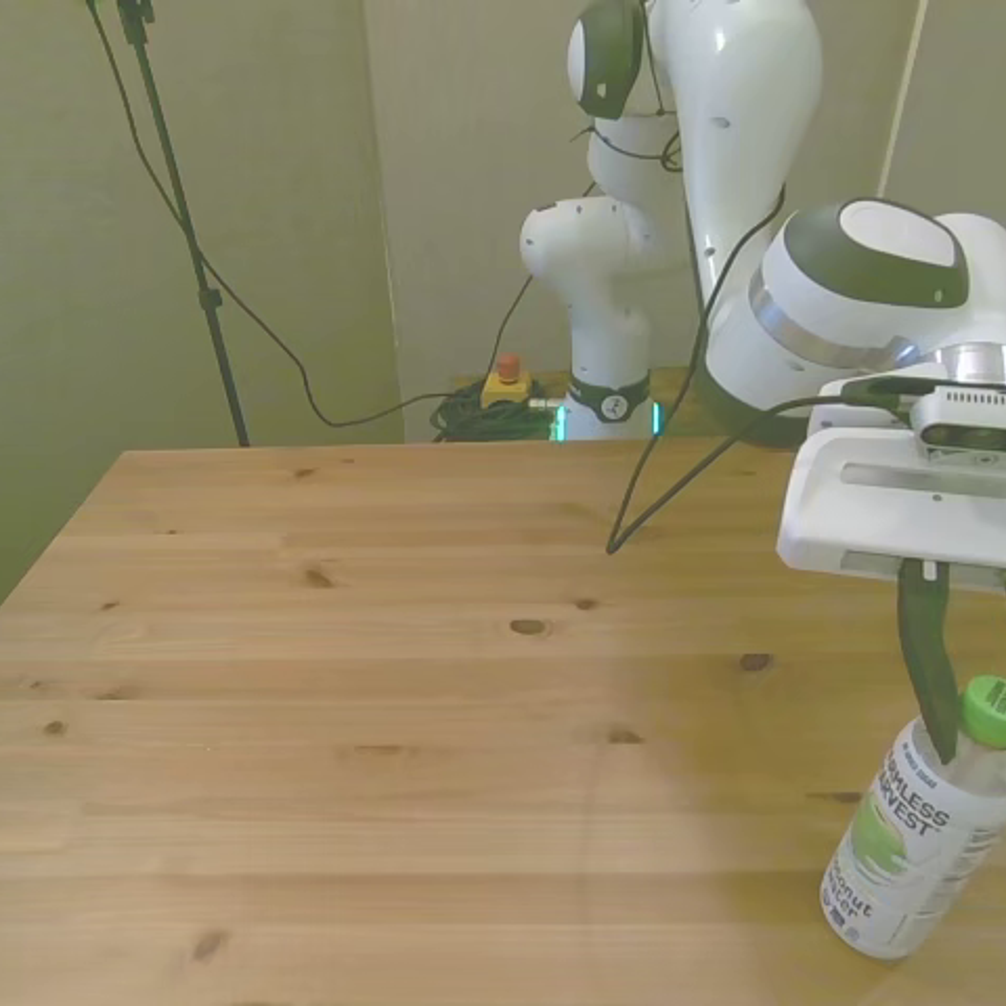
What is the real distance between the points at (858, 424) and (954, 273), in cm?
9.8
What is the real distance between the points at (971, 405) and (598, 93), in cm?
47.9
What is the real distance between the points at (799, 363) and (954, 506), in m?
0.12
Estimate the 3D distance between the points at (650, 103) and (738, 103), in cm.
19.3
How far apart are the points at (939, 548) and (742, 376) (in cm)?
17.0
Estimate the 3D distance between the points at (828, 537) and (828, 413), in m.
0.07
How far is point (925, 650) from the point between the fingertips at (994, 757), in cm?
5.3
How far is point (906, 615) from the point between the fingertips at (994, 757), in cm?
7.7
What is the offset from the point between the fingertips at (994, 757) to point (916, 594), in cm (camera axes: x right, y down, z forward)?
-1.5, -7.0, 3.9
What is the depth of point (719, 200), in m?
0.62
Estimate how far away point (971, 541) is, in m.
0.41
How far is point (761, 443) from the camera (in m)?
0.56
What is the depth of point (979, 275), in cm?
47.8
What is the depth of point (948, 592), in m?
0.41
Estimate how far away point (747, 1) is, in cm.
57.5
